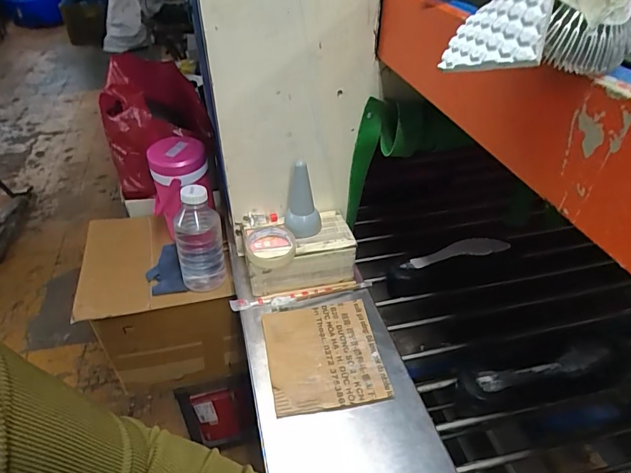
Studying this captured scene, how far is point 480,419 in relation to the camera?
648 mm

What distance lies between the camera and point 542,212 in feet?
3.38

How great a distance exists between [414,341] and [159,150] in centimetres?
68.1

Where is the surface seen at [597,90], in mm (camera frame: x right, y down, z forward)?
(195, -101, 305)

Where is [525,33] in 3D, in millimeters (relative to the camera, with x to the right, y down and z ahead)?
(140, -135, 295)

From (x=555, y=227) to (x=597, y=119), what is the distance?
0.80 m

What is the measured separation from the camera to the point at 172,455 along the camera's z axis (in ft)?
1.02

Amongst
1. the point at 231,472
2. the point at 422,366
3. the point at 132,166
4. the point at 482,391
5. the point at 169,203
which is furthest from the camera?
the point at 132,166

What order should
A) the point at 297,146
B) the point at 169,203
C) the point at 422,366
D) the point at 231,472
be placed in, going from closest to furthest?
the point at 231,472
the point at 297,146
the point at 422,366
the point at 169,203

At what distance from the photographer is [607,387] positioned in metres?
0.67

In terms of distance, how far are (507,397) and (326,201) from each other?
460 millimetres

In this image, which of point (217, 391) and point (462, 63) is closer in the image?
point (462, 63)

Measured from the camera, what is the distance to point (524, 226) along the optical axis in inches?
40.48

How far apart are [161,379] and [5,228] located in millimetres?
1911

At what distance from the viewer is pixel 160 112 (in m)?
1.20

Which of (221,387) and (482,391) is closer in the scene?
(482,391)

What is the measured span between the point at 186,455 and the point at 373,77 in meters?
0.61

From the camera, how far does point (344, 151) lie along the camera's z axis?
30.43 inches

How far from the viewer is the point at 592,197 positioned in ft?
1.06

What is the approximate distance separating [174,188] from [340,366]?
52.4 cm

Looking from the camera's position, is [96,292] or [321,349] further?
[96,292]

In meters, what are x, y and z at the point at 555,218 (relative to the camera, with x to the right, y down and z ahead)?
(0.564, -0.040, 1.021)

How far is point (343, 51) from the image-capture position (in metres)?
0.68
